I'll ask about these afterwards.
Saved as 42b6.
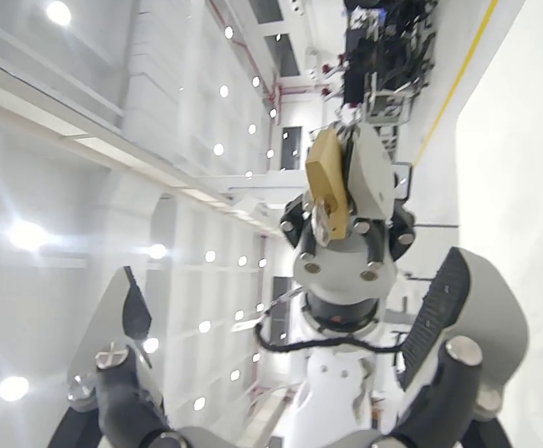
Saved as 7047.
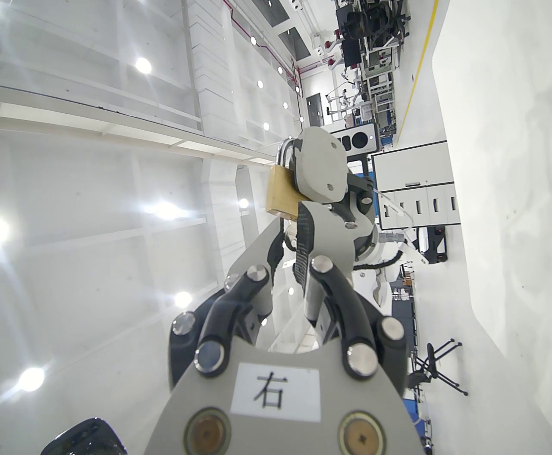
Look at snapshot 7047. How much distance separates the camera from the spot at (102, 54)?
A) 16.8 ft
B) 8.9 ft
B)
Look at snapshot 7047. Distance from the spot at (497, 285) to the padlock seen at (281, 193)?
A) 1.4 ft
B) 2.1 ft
A)
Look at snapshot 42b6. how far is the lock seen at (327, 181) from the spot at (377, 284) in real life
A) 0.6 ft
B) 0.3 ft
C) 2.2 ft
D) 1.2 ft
B)
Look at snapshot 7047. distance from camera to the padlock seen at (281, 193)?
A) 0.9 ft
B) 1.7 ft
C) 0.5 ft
C)
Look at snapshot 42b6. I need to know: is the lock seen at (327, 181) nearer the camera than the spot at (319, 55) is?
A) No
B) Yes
B)
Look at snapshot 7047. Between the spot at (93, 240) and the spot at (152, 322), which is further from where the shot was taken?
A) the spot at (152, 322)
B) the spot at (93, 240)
A)
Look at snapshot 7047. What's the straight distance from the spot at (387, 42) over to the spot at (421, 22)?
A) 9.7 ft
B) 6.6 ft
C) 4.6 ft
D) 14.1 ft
C)
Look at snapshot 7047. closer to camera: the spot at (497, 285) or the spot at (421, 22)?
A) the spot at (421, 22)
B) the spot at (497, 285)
B)
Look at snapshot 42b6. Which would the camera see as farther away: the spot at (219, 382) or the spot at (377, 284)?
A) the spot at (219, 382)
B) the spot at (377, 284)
A)
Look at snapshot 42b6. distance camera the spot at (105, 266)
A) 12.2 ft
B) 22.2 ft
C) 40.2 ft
A)
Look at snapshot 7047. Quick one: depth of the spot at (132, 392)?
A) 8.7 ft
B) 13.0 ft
A)
